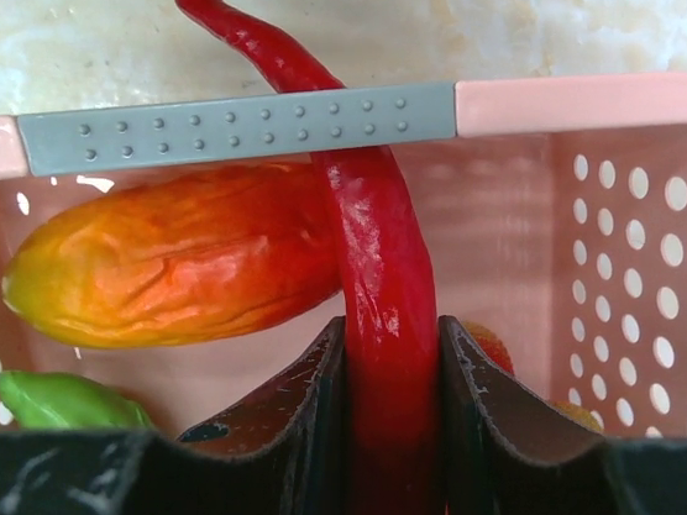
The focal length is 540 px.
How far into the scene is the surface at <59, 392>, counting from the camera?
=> 19.0 cm
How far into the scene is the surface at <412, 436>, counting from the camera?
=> 11.7 cm
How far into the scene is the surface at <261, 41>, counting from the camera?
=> 13.7 cm
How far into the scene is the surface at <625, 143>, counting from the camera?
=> 16.0 cm
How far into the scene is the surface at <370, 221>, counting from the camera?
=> 11.9 cm
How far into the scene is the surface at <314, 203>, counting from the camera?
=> 17.3 cm
